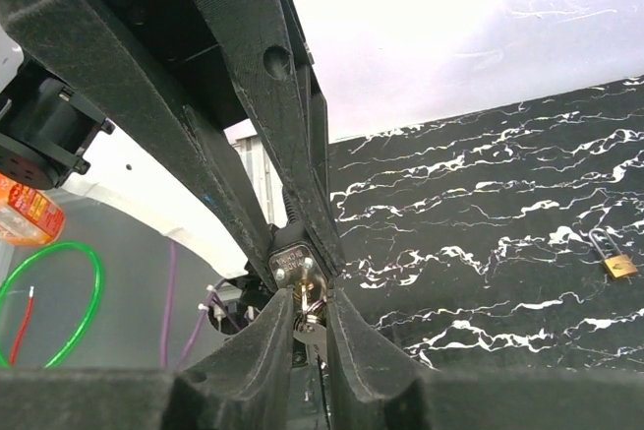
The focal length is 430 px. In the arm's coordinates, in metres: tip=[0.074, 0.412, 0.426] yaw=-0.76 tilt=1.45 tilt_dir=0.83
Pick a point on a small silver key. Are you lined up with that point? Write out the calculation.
Small silver key: pixel (307, 310)
Where the gripper would land if lowered vertically: (309, 296)
Offset right in the picture ≈ -0.001 m
Offset up in the picture ≈ -0.005 m
Picture right, in the arm's axes = (cos(yaw), sin(yaw)) = (cos(-0.76), sin(-0.76)) = (0.725, -0.689)
Picture up, in the arm's axes = (-sin(yaw), cos(yaw)) = (0.689, 0.725)
Move = offset right × picture right + offset up × picture up = -0.001 × (0.725, -0.689) + (-0.005) × (0.689, 0.725) = (-0.004, -0.003) m
Goal = tip + move = (0.074, 0.412) + (-0.004, -0.003) = (0.070, 0.409) m
Length of the move = √((-0.004)² + (-0.003)²) = 0.005 m
Lined up (within 0.02 m)? 0.005 < 0.02, so yes
